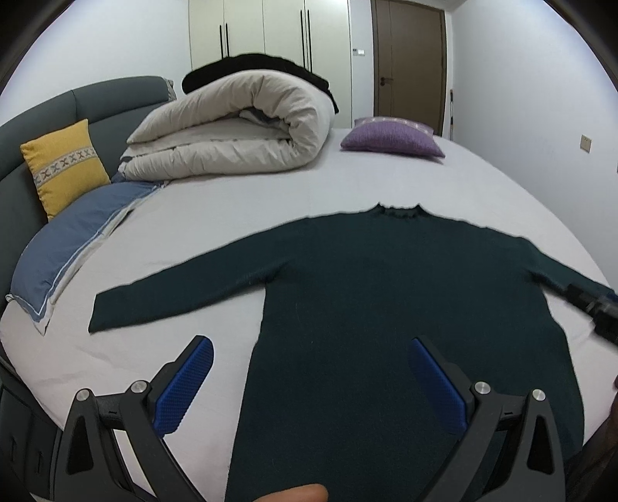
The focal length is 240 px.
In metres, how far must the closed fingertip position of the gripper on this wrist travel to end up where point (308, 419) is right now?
0.125

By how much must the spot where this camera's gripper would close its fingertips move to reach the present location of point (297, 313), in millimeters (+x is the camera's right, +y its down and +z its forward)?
(-15, 25, 167)

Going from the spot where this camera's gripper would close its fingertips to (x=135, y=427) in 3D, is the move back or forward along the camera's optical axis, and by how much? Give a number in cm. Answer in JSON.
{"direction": "back", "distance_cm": 8.6}

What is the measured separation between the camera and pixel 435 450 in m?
0.150

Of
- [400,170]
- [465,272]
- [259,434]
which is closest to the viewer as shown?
[259,434]

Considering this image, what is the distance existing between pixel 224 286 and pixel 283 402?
19.8 cm

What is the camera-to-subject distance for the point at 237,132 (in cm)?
70.4

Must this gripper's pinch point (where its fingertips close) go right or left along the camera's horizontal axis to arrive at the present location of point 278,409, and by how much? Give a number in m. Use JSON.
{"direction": "left", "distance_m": 0.030}

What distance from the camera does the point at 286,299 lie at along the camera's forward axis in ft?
1.039

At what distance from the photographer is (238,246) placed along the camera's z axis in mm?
414

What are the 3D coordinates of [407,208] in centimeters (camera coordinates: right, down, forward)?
(22.2, -13.1, 49.2)

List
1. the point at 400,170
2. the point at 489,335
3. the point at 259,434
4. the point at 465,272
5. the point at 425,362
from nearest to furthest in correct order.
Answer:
the point at 425,362 → the point at 259,434 → the point at 489,335 → the point at 465,272 → the point at 400,170

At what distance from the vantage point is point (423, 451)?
0.151 m

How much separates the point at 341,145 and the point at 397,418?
980 mm

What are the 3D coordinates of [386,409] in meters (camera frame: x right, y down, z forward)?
(0.073, 0.134, 0.185)

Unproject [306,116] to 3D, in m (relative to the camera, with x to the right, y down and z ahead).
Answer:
(-0.006, -0.446, 0.602)

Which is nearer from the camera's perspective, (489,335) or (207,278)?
(489,335)

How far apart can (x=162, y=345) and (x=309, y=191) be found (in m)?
0.489

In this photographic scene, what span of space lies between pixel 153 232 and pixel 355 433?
58.8cm

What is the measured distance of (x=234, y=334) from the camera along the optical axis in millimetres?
287

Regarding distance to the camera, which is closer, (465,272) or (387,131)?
(465,272)

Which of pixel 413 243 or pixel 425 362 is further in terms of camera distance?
pixel 413 243

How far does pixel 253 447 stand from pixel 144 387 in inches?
6.61

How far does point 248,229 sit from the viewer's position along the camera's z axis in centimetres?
47.1

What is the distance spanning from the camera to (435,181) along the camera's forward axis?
0.630 meters

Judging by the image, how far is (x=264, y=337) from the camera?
27.5 centimetres

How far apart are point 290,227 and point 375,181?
0.343 m
